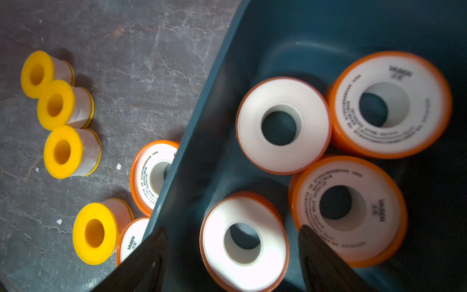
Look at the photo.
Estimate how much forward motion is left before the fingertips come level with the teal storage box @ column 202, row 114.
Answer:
About 0.040 m, forward only.
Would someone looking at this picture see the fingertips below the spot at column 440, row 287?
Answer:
No.
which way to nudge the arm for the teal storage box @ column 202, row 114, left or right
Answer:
Hmm, left.
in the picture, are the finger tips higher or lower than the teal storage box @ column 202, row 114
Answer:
The finger tips are lower in the picture.
